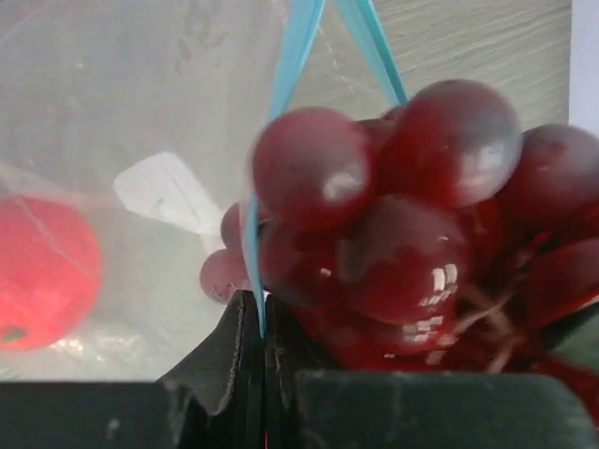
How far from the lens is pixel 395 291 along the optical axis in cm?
9.8

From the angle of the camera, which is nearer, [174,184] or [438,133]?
[438,133]

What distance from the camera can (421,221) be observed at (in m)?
0.099

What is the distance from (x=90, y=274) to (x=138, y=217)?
0.049 metres

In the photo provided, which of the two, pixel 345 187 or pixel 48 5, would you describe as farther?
pixel 48 5

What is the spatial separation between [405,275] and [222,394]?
0.148ft

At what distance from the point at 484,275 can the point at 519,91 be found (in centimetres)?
55.8

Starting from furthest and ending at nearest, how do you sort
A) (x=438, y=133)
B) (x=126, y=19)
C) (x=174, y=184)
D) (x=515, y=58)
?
(x=515, y=58) > (x=174, y=184) > (x=126, y=19) > (x=438, y=133)

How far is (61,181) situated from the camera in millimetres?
283

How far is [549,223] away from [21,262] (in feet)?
0.912

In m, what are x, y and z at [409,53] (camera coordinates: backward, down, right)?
(-0.455, -0.161, 0.103)

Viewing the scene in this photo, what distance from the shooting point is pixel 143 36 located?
0.298m

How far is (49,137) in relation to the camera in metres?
0.274

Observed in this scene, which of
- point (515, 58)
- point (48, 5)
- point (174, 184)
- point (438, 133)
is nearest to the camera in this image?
point (438, 133)

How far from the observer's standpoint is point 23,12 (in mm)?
253

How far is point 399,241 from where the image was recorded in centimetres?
9.8

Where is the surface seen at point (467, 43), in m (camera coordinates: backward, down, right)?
(-0.507, -0.188, 0.175)

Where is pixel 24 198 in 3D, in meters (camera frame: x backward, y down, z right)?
(-0.271, -0.016, -0.164)

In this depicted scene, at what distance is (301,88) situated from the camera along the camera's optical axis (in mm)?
382

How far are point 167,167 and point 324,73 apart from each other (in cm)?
15.7

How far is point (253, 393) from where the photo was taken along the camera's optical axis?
0.271 feet

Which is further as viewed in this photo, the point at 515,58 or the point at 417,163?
the point at 515,58

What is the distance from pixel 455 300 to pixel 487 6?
513 millimetres
